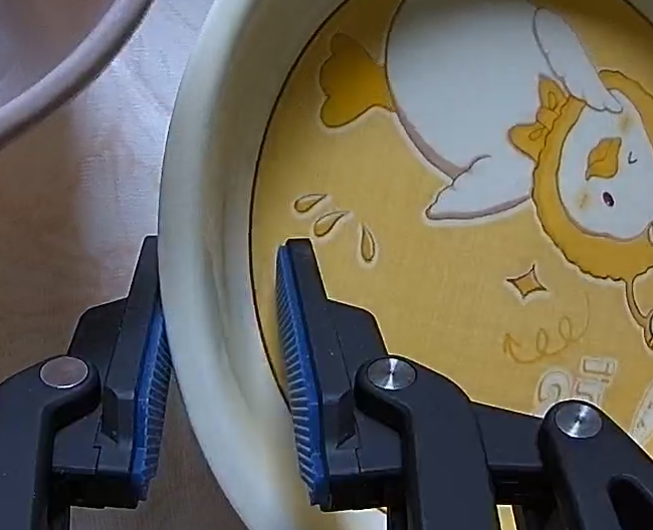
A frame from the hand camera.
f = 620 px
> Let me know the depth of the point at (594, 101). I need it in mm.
161 mm
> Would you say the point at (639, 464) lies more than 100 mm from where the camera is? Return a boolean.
false
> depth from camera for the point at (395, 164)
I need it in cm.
14.0 cm
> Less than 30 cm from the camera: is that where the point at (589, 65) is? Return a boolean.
true
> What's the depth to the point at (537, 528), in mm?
79 mm
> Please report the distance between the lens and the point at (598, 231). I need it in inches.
6.2 in
